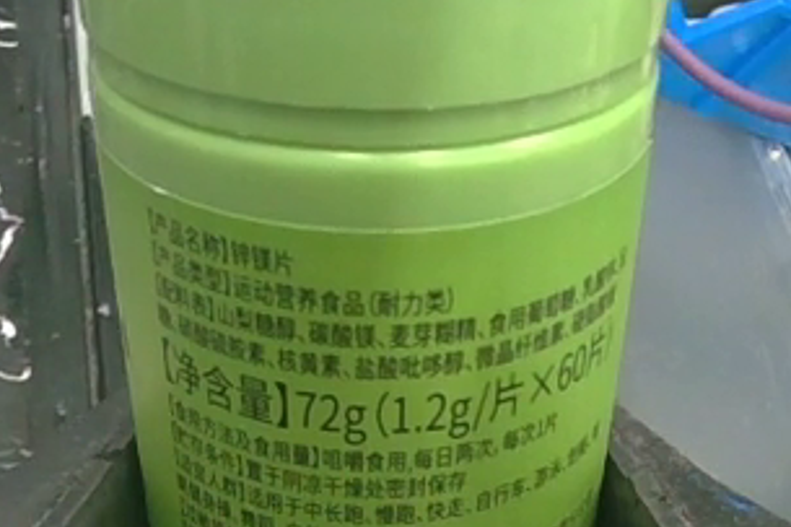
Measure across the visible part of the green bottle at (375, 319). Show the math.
Actual size ≈ 4.5 cm
Opposite edges: (123, 319), (626, 319)
Size in pixels = 626 − 123 = 503 px
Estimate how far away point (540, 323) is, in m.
0.092
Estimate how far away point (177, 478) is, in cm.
10.5
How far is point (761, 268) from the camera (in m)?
0.749
